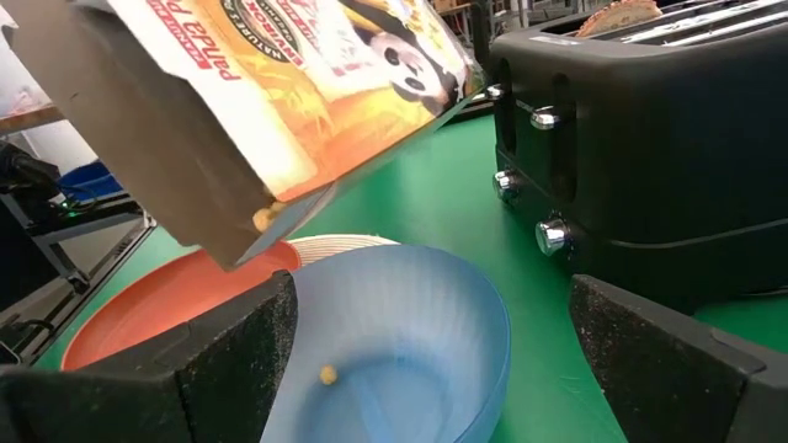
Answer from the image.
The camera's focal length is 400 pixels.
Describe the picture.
A tilted box with a panda on it is above a blue bowl on a green surface, with an orange dish and a black toaster nearby.
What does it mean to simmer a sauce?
Cook it gently just below boiling.
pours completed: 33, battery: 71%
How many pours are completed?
33 pours are completed.
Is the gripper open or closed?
The gripper is open.
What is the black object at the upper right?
It is a toaster.
In a straight line, how far is the blue bowl near (394, 339) from the fingertips (cm)?
17.6 centimetres
